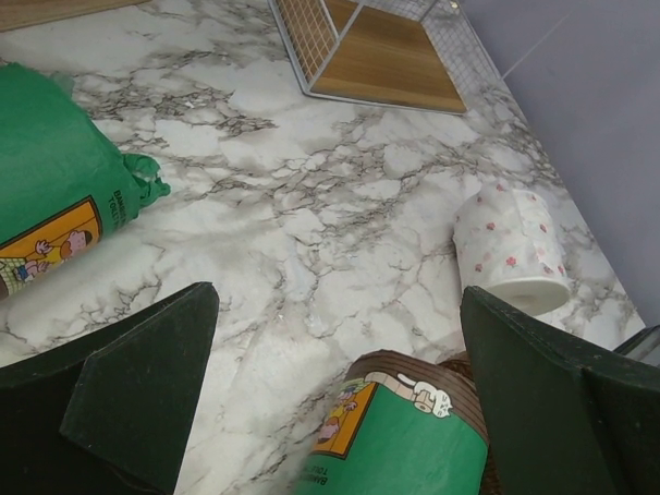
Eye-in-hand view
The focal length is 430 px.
How far left or right should I steer the arm to line up with the green roll at pixel x=403, y=434? Tell me briefly.
Just about 0.039 m right.
Lateral shift needed to align the end effector with the white roll at pixel x=509, y=251? Tell me briefly.
Should be 0.168 m right.
How far past the fingertips, in the pointing direction, is the white roll at pixel x=509, y=251? Tell me briefly.
Around 0.191 m to go.
